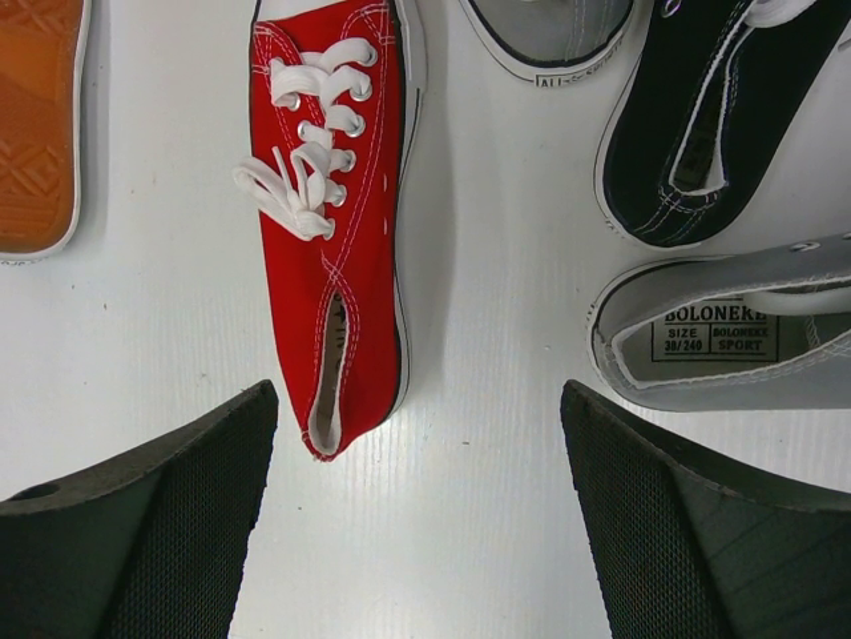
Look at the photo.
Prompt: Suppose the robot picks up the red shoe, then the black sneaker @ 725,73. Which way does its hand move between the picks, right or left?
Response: Right

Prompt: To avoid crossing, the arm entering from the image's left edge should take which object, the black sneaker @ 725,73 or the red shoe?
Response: The red shoe

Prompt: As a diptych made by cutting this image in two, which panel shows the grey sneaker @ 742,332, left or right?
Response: Right

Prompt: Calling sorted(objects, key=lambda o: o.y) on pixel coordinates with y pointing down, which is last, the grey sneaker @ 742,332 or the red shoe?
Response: The grey sneaker

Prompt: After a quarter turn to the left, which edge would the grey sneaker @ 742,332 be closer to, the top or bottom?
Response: Top

